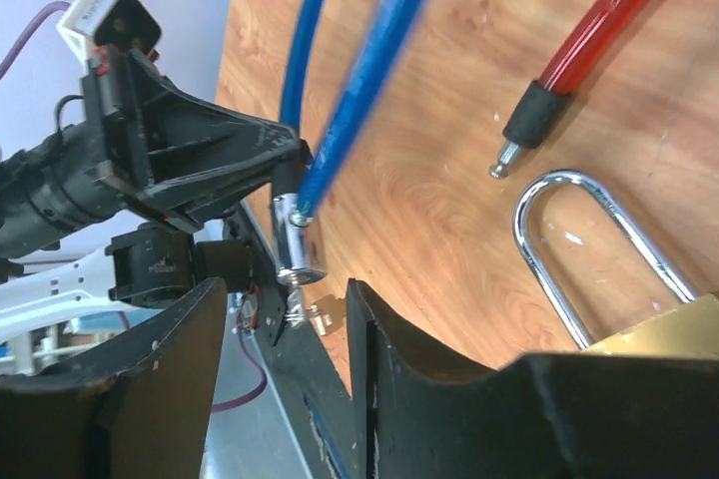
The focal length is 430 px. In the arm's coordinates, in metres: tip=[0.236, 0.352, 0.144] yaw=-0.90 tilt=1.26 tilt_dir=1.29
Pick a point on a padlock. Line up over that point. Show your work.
Padlock: pixel (682, 333)
Spot straight below the gripper: (511, 273)
Offset right in the image ~ 0.073 m
Offset up in the image ~ -0.014 m
Image right, in the arm's axes = (cos(yaw), sin(yaw)) = (cos(-0.90), sin(-0.90)) = (0.622, -0.783)
Image up, in the arm's axes = (-sin(yaw), cos(yaw)) = (0.783, 0.622)
Move = offset right * image right + offset up * image up = 0.073 * (0.622, -0.783) + (-0.014) * (0.783, 0.622) = (0.034, -0.066) m
Goal = tip + move = (0.236, 0.352) + (0.034, -0.066) = (0.270, 0.286) m
Length of the move = sqrt(0.034**2 + (-0.066)**2) = 0.074 m
Lined up before moving (within 0.02 m)? 0.074 >= 0.02, so no
